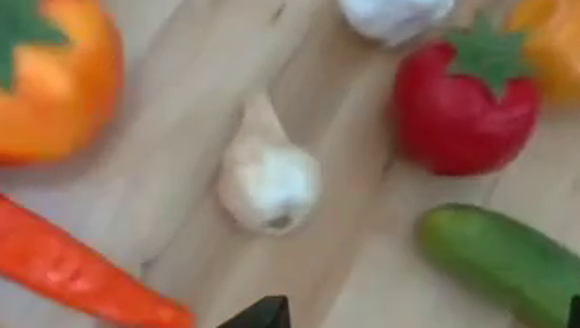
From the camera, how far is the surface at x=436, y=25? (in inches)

12.8in

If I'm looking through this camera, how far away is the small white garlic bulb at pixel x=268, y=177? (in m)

0.250m

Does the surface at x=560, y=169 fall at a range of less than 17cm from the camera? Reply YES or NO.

NO

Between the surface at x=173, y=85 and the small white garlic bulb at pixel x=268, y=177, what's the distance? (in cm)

7.0cm

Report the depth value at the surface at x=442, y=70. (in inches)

10.0in

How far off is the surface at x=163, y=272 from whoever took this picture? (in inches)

10.5in

